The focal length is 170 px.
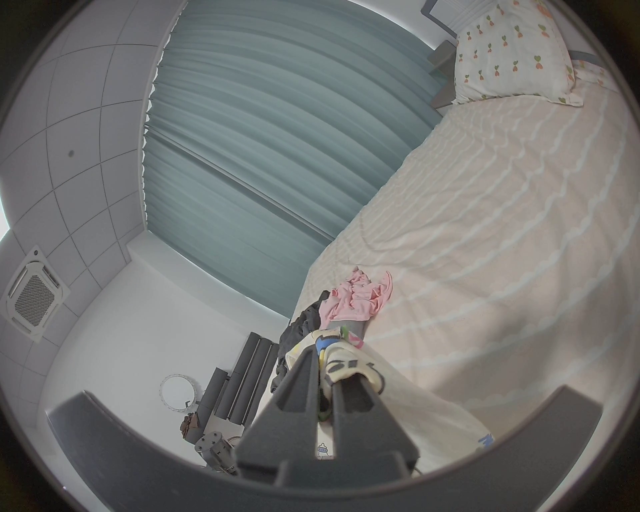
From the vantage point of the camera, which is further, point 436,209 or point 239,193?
point 239,193

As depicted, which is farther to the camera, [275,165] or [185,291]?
[185,291]

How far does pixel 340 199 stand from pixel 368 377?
136.6cm

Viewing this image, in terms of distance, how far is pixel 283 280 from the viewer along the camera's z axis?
6.824 ft

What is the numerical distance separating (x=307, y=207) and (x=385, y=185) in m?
0.691

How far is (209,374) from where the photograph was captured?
5.895 ft

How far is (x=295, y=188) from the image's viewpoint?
134.7 centimetres

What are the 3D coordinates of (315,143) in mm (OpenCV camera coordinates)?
(-32, -805, 1107)

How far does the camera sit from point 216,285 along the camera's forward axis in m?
2.304

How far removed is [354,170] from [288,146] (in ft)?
1.727

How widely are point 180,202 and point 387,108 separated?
2244 mm

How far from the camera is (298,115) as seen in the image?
1.000m

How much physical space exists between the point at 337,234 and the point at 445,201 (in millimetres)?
1131

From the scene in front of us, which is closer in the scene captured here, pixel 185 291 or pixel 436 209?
pixel 436 209

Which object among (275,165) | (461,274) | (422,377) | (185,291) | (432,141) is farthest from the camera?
(185,291)

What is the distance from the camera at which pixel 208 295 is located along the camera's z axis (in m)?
2.172

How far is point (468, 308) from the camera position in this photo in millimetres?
224

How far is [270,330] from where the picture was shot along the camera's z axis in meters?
2.375

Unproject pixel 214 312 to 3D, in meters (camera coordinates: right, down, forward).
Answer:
(-1.480, 0.788, 2.126)

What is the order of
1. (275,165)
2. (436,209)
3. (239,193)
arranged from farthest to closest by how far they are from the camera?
(239,193), (275,165), (436,209)

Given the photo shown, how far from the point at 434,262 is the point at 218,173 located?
174.8 cm

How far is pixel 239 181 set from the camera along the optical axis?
1.378 meters

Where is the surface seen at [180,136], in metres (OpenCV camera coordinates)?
(-1.350, -1.153, 1.163)
